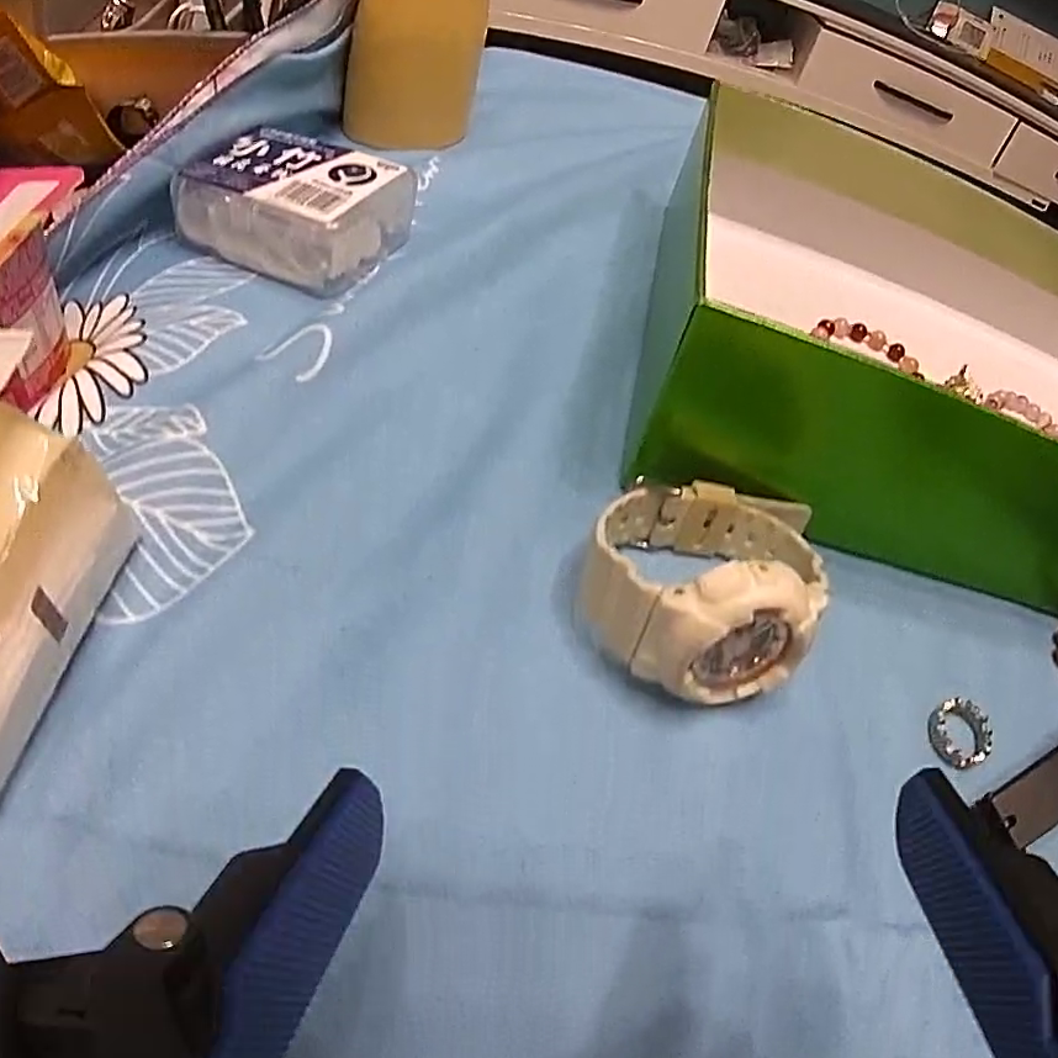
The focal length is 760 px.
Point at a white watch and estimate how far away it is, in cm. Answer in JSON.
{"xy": [729, 633], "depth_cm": 17.4}
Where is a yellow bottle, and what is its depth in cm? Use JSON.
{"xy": [421, 21], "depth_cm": 27.6}
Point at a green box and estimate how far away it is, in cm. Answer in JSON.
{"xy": [791, 216], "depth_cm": 35.1}
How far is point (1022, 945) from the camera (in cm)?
7.1
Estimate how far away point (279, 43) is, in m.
0.24
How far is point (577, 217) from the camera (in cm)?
32.0
